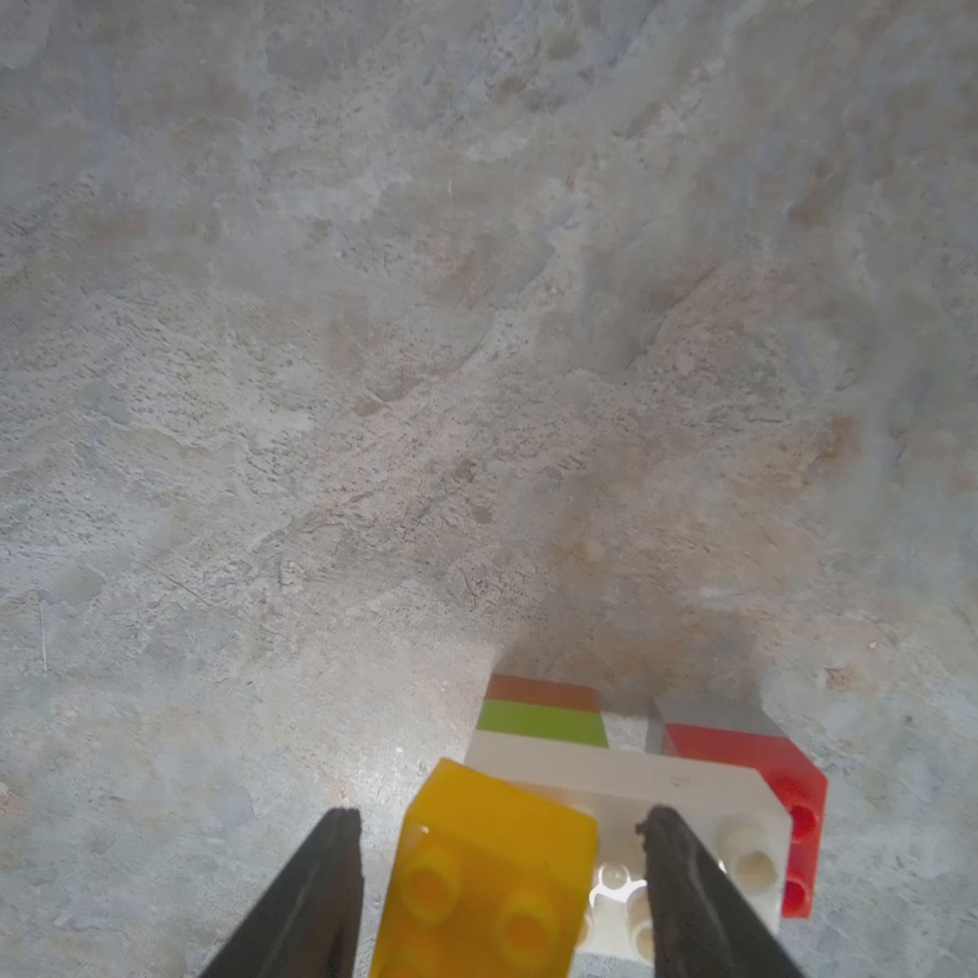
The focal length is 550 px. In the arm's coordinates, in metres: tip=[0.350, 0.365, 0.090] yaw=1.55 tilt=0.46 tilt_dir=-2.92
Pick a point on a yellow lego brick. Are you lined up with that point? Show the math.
Yellow lego brick: at (464, 884)
Going straight down, the gripper lands at: (500, 832)
Gap right in the picture: about -0.002 m
Gap up in the picture: about 0.006 m (measured in the arm's xy plane; from this camera angle, the point appears below the landing spot)
Picture right, in the arm's axes = (cos(yaw), sin(yaw)) = (cos(1.55), sin(1.55)) = (0.021, 1.000)
Picture up, in the arm's axes = (-sin(yaw), cos(yaw)) = (-1.000, 0.021)
Move = gap right * picture right + gap up * picture up = -0.002 * (0.021, 1.000) + 0.006 * (-1.000, 0.021) = (-0.006, -0.002) m
Goal = tip + move = (0.350, 0.365) + (-0.006, -0.002) = (0.344, 0.363) m
Distance to move = sqrt((-0.006)^2 + (-0.002)^2) = 0.006 m
Lined up (within 0.02 m)? 0.006 < 0.02, so yes
